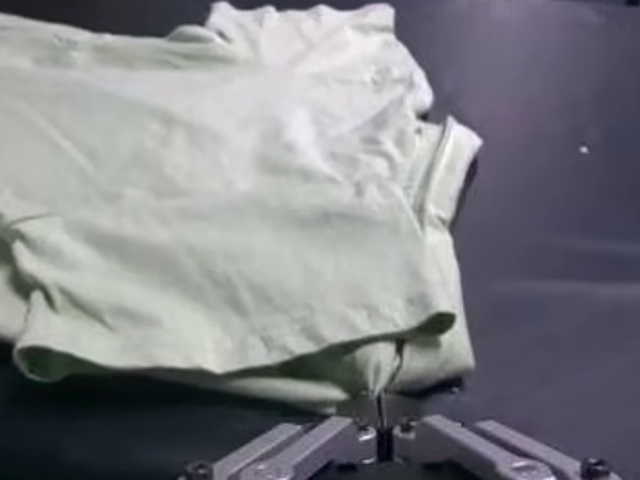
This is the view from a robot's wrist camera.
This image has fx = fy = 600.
- Please identify which of the spot at x=520, y=39 and the spot at x=312, y=143 is nearest the camera.
= spot at x=312, y=143
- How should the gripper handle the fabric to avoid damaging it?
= Pinch it gently by an edge and lift slowly so that it doesn't snag or stretch.
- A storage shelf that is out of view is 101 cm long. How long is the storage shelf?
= 101 cm
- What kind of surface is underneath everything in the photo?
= It is a dark, mostly plain surface.
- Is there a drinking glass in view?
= No, there is no drinking glass in view.
- Relative to the camera, is the spot at x=321, y=165 farther off than the spot at x=130, y=431? (yes/no)
= Yes
- The spot at x=341, y=52 or the hem @ x=391, y=365: which one is nearer the camera?
= hem @ x=391, y=365
